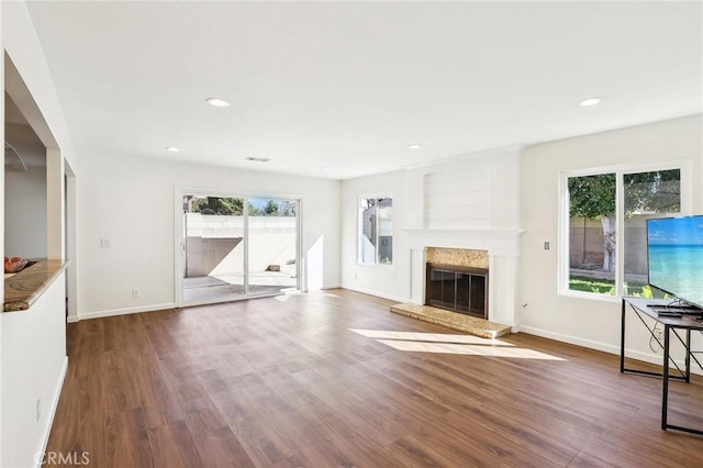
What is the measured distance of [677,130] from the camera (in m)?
3.41

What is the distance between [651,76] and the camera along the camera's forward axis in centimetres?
247

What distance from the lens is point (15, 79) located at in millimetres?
1686

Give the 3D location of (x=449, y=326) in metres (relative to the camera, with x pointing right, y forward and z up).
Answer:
(1.36, 4.88, -1.28)

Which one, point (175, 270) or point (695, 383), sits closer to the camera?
point (695, 383)

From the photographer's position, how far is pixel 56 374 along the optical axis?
282cm

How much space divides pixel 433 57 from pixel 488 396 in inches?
102

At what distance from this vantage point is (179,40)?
2.04 meters

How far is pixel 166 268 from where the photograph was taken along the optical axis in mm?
5797

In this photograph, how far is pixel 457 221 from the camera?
5473 mm

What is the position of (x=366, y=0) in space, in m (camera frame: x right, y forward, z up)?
(0.07, 1.67, 1.11)

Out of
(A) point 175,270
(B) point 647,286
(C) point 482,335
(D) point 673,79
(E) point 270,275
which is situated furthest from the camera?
(E) point 270,275

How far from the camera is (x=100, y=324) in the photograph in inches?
192

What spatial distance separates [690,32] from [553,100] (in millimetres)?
1043

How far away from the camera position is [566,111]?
320cm

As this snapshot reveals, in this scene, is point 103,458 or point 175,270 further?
point 175,270

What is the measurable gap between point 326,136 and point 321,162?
1.59m

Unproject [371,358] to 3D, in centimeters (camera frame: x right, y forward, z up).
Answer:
(21, 370, -131)

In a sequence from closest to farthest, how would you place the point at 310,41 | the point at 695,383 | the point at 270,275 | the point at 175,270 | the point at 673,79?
the point at 310,41
the point at 673,79
the point at 695,383
the point at 175,270
the point at 270,275

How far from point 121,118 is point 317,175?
4.02 metres

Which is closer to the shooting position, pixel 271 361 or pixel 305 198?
pixel 271 361

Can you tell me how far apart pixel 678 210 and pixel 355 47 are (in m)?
3.57

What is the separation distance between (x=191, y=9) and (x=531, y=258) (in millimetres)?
4427
